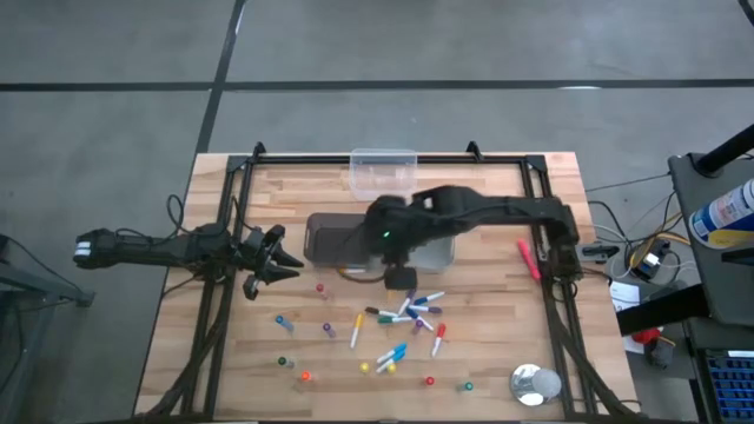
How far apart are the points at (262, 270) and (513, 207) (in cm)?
53.9
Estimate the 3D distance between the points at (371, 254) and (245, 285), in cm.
30.0
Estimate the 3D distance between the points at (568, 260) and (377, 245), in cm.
48.2
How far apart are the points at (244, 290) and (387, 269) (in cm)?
31.5
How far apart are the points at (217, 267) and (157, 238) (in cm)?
15.2
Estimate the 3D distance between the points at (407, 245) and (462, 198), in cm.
14.9
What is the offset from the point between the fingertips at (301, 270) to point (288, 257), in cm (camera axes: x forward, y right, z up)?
0.5, -3.1, 2.9
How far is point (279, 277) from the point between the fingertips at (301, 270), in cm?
5.0
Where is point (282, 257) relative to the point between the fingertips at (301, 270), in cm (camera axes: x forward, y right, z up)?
0.6, -4.5, 2.9
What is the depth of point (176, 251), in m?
0.836
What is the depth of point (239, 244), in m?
0.859
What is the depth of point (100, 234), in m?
0.812
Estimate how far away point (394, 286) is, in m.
0.694
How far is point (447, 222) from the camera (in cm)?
58.8
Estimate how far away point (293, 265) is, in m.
0.878
